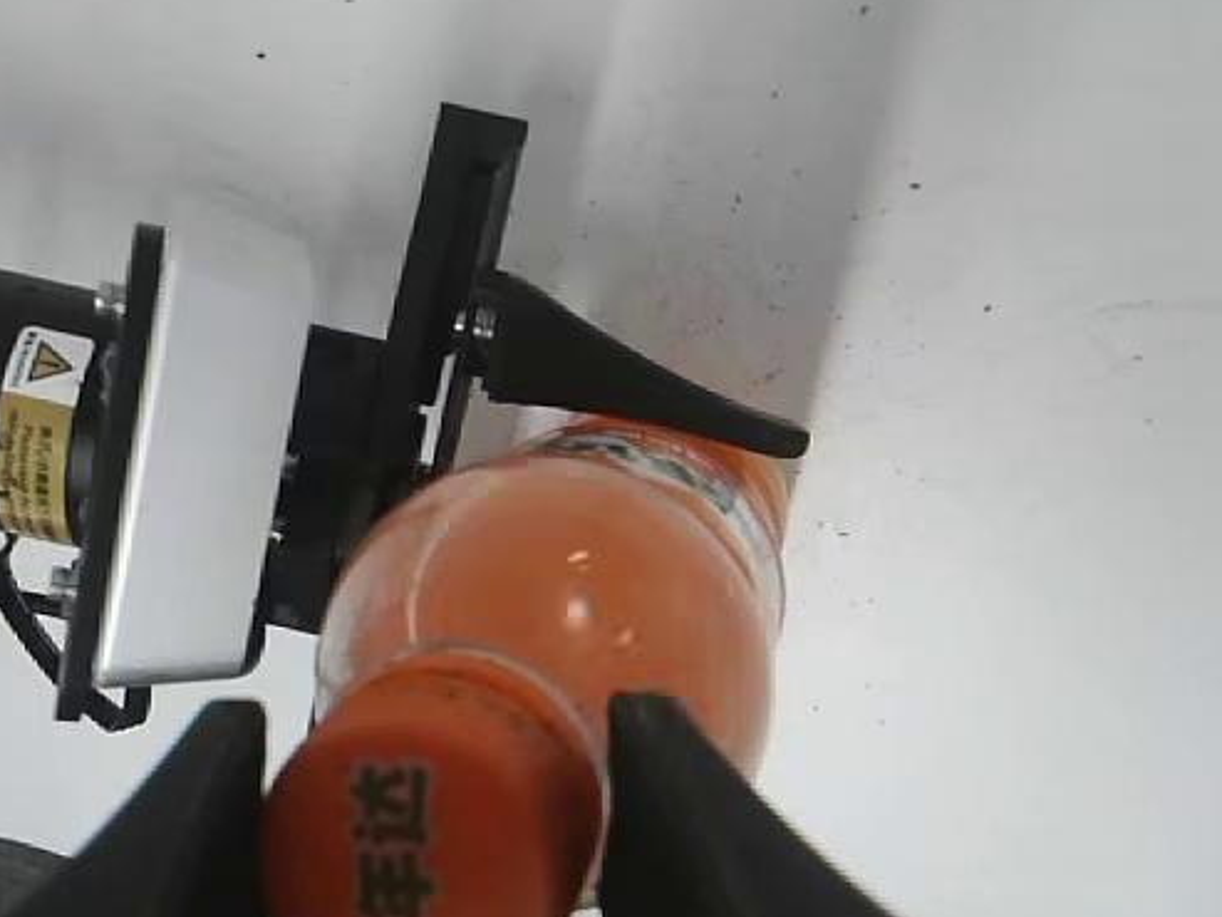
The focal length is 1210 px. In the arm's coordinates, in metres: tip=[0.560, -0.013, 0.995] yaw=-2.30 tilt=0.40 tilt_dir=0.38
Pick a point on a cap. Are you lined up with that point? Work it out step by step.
Cap: pixel (430, 878)
Going straight down, the gripper lands at: (442, 788)
Error right in the image ≈ 0.005 m
Error up in the image ≈ 0.000 m
Image right, in the arm's axes = (cos(yaw), sin(yaw)) = (cos(-2.30), sin(-2.30)) = (-0.666, -0.746)
Image up, in the arm's axes = (-sin(yaw), cos(yaw)) = (0.746, -0.666)
Move = error right × image right + error up × image up = 0.005 × (-0.666, -0.746) + 0.000 × (0.746, -0.666) = (-0.003, -0.004) m
Target = tip + move = (0.560, -0.013) + (-0.003, -0.004) = (0.557, -0.017) m
Length of the move = √((-0.003)² + (-0.004)²) = 0.005 m
Lined up (within 0.02 m)? 0.005 < 0.02, so yes
